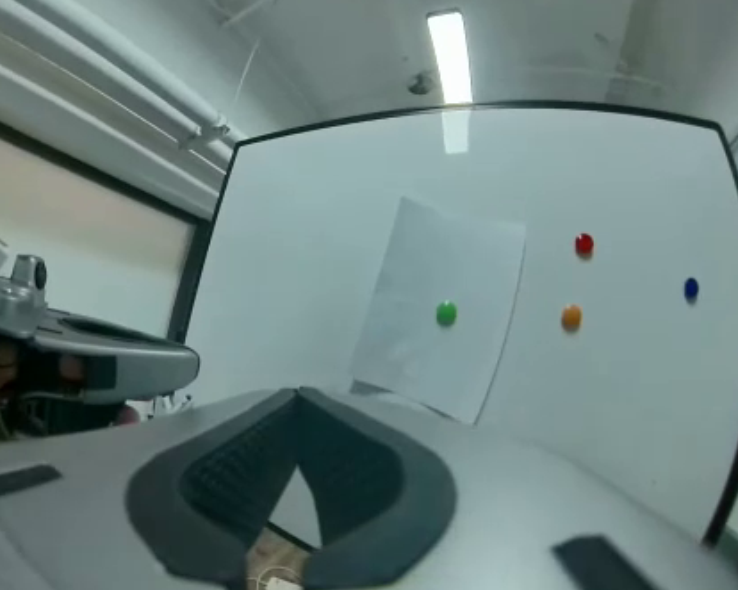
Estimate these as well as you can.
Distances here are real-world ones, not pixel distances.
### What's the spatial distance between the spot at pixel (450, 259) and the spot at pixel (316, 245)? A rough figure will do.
25 cm

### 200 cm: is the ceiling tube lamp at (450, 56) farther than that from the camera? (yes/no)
No

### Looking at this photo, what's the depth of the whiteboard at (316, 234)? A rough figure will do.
52 cm

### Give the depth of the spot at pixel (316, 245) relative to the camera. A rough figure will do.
52 cm

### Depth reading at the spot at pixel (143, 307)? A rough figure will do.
139 cm

